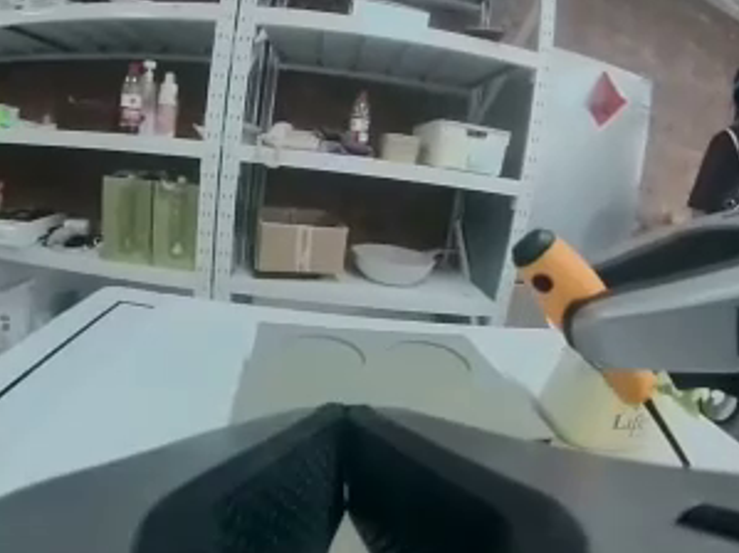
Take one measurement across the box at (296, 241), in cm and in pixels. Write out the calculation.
Actual size: about 27.5 cm
Endpoints: (258, 239), (344, 244)
Size in pixels = sqrt((344 - 258)^2 + (244 - 239)^2) = 86 px
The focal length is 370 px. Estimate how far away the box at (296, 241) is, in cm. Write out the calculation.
Depth = focal length * actual size / size in pixels = 370 * 27.5 / 86 = 118.3 cm
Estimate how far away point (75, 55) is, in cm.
154.7
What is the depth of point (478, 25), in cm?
161.7
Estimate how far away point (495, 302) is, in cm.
121.8
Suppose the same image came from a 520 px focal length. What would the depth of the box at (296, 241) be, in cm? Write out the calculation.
Depth = focal length * actual size / size in pixels = 520 * 27.5 / 86 = 166.3 cm
